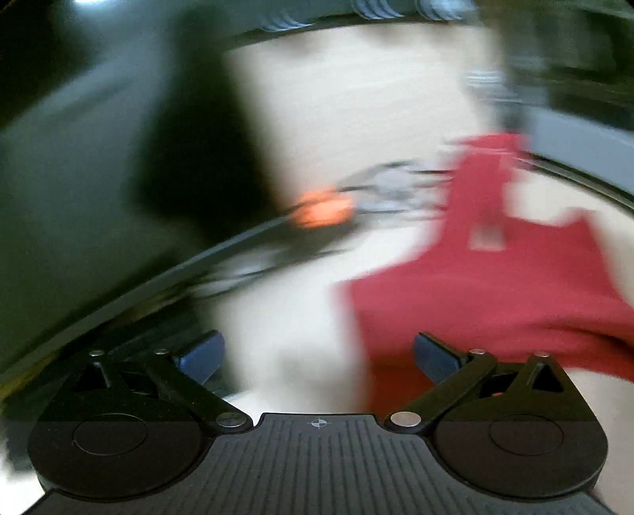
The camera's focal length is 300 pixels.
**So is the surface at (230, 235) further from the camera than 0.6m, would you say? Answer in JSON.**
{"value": false}

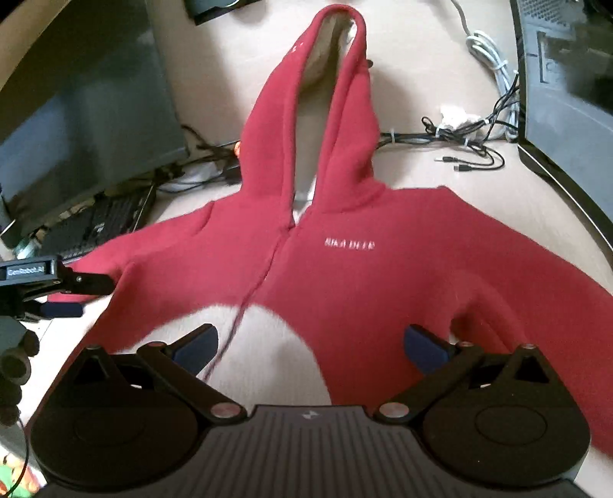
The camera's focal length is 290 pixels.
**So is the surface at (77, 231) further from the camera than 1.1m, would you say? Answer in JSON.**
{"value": false}

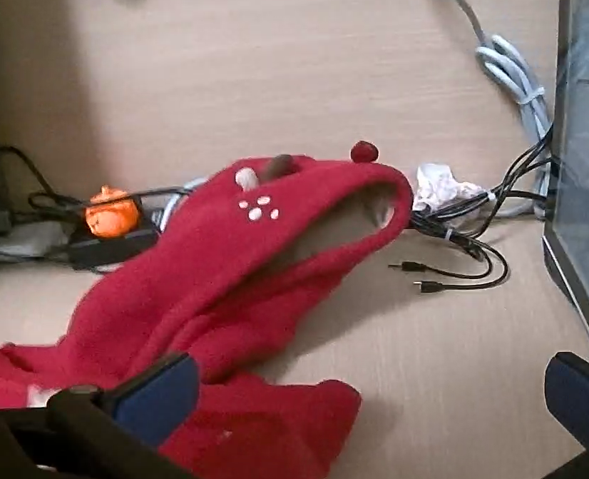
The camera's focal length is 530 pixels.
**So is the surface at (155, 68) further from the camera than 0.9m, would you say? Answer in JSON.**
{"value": false}

